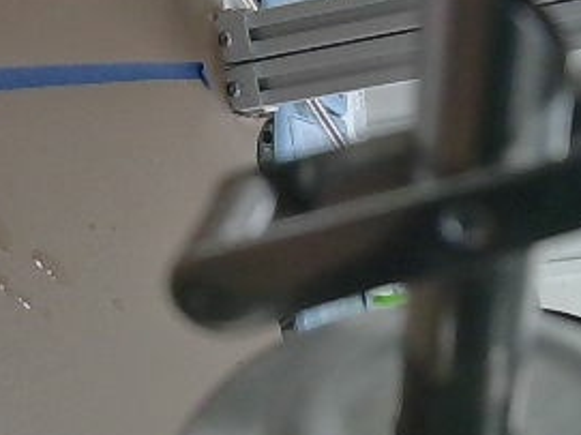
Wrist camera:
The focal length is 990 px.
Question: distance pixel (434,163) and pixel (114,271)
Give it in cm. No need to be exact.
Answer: 41 cm

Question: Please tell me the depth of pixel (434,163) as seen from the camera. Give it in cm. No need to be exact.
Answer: 11 cm

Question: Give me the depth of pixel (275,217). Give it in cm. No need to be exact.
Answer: 13 cm

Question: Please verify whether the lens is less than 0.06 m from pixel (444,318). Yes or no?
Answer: no

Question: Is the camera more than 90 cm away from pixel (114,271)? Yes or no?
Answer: no

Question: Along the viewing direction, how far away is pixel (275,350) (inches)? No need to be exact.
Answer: 6 in

